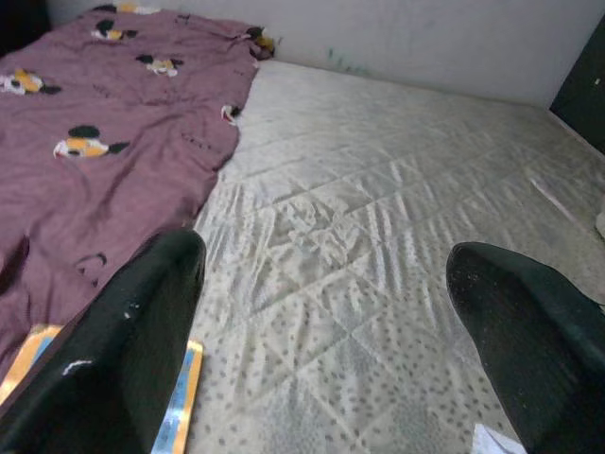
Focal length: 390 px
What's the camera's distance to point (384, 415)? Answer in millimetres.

Its depth is about 446 millimetres.

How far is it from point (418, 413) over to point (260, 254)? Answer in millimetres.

Somewhere around 317 millimetres.

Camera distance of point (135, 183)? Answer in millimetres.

Estimated at 671 millimetres.

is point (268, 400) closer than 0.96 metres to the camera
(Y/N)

Y

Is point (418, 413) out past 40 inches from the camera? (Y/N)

N

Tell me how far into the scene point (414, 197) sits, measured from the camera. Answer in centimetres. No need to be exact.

83 centimetres from the camera.

